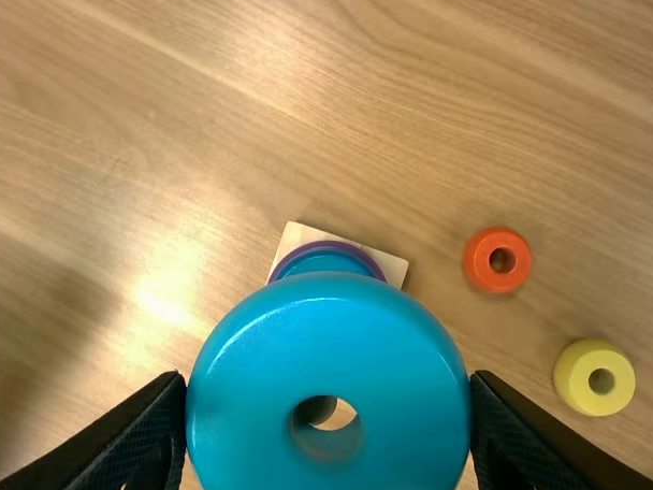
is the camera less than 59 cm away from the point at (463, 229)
Yes.

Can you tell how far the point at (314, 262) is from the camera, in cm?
Somewhere near 24.0 cm.

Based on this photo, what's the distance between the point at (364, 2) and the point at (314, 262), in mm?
They're about 188 mm apart.

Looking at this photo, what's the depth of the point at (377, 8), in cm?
28.7 cm, roughly.

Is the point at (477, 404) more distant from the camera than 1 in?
Yes.

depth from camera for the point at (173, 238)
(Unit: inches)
Approximately 11.5 in.

